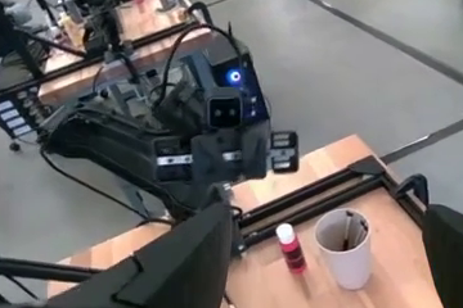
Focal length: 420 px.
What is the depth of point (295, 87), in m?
2.97
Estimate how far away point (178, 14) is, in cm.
208.7
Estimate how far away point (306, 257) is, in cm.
76.3
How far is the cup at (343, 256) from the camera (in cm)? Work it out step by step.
True span: about 12.8 cm
Opposite edges: (341, 209), (345, 287)
Apparent span = sqrt((345 - 341)^2 + (287 - 209)^2) = 78 px
Depth = focal length * true span / apparent span = 420 * 12.8 / 78 = 68.9 cm
